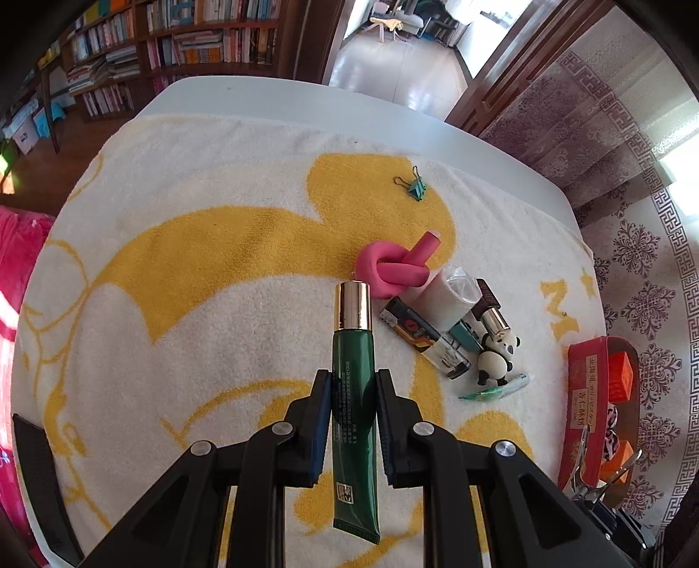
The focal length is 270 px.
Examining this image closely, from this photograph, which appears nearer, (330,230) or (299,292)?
(299,292)

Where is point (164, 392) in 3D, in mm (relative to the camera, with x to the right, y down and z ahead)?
(-134, 60, 148)

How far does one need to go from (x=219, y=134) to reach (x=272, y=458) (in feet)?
1.02

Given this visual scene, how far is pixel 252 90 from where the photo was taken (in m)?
0.27

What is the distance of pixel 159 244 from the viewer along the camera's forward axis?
0.578 feet

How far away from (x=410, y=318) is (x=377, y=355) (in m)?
0.04

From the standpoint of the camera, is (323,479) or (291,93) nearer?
(323,479)

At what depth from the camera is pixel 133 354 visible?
14.8cm

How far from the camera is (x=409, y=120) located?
1.052 ft

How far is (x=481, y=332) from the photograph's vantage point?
227 millimetres

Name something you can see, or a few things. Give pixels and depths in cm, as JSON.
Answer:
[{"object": "towel", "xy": [196, 271], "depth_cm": 18.0}, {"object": "green tube", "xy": [354, 393], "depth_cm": 10.9}, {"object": "teal binder clip", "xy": [415, 186], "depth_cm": 25.1}]

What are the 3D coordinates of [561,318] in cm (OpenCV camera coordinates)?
(26.8, 1.4, 27.1)

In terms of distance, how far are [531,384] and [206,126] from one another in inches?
18.07

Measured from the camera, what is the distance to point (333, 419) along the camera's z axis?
110 millimetres

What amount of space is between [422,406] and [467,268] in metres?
0.14

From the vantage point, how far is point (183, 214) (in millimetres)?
189

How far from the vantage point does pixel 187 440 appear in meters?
0.14
